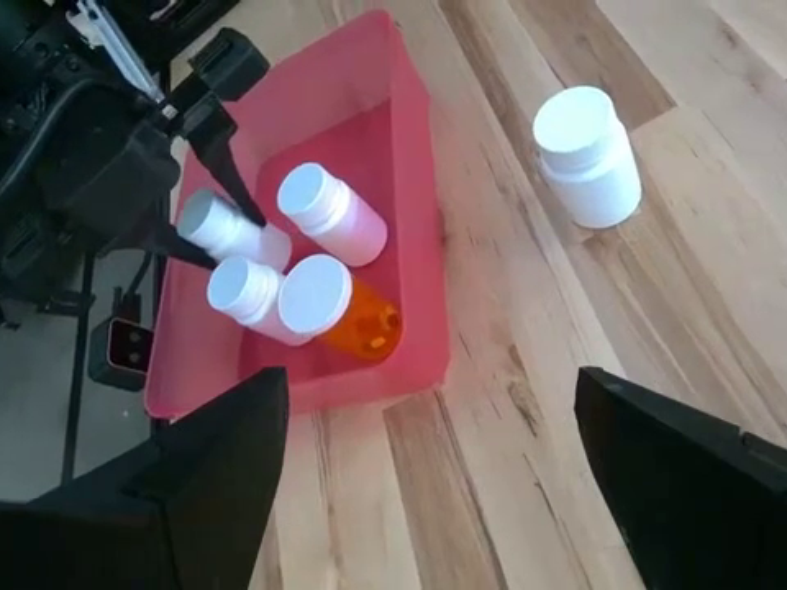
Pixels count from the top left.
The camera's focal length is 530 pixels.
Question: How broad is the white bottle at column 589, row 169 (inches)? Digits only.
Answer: 1.5

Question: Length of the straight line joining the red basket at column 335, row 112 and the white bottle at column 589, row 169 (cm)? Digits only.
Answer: 24.5

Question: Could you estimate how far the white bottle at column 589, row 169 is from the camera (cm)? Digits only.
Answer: 24.2

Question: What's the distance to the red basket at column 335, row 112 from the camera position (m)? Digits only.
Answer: 0.426

